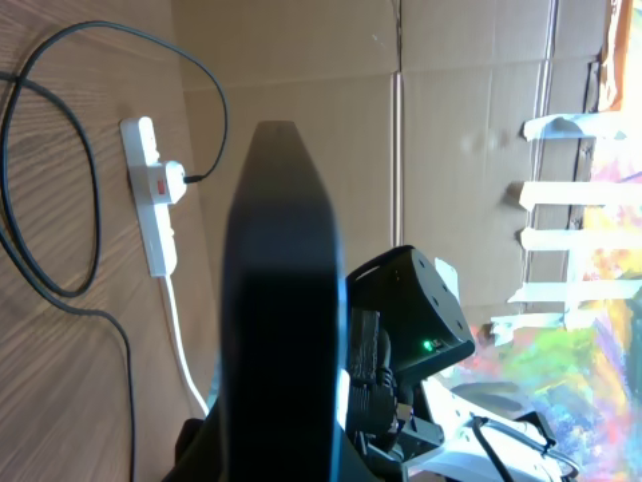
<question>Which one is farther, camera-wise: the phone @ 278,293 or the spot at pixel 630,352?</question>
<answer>spot at pixel 630,352</answer>
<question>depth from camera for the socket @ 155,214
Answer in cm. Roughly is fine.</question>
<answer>54</answer>
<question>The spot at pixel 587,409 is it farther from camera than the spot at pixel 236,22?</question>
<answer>Yes.</answer>
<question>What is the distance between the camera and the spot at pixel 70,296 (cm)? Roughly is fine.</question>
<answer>34</answer>
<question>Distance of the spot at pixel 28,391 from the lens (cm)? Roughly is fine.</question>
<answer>28</answer>
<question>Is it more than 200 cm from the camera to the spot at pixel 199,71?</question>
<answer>No.</answer>
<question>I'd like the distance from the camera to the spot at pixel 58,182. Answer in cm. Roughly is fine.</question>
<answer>34</answer>
